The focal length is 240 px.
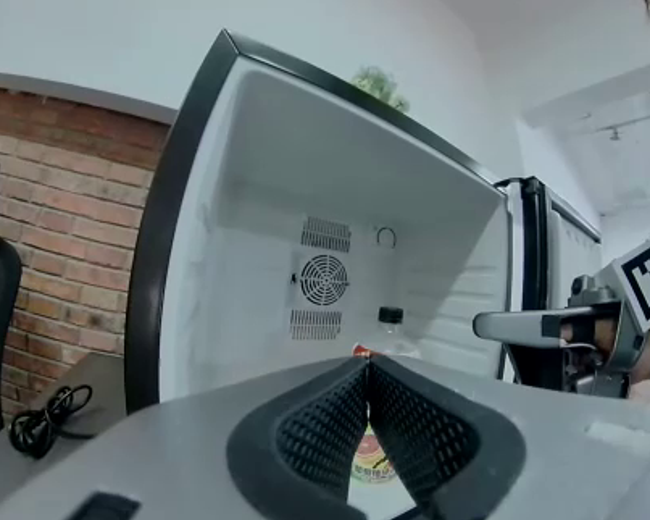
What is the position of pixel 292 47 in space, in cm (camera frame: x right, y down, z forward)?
(-14.1, -71.9, 66.8)

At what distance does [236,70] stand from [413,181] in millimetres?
234

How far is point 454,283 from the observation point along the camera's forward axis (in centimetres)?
36.7

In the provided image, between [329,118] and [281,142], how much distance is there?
0.208 feet

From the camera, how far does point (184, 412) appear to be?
6.7 cm

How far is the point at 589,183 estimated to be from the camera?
243.3 centimetres

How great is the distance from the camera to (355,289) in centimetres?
43.8

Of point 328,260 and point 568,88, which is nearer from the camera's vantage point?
point 328,260

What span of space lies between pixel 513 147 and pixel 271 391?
1.50m

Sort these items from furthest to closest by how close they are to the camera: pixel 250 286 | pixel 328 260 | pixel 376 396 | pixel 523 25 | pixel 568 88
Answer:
pixel 523 25, pixel 568 88, pixel 328 260, pixel 250 286, pixel 376 396

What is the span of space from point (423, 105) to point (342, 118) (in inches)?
39.71

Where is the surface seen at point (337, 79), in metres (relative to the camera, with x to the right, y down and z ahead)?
(0.006, -0.158, 0.182)

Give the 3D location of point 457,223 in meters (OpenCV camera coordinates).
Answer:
(0.220, -0.058, 0.366)

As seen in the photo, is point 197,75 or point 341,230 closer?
point 197,75

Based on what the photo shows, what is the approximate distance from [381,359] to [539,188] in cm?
35.2

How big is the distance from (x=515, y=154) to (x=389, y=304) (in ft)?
3.92

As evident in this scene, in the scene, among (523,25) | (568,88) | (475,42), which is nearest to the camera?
(568,88)

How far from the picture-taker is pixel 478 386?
0.07 meters

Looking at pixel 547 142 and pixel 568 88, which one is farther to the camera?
pixel 547 142

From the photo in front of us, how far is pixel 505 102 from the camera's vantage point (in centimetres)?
102.2

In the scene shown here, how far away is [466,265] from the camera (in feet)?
1.14

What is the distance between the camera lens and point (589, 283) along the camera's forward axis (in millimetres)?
158

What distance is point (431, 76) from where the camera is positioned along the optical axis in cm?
95.3
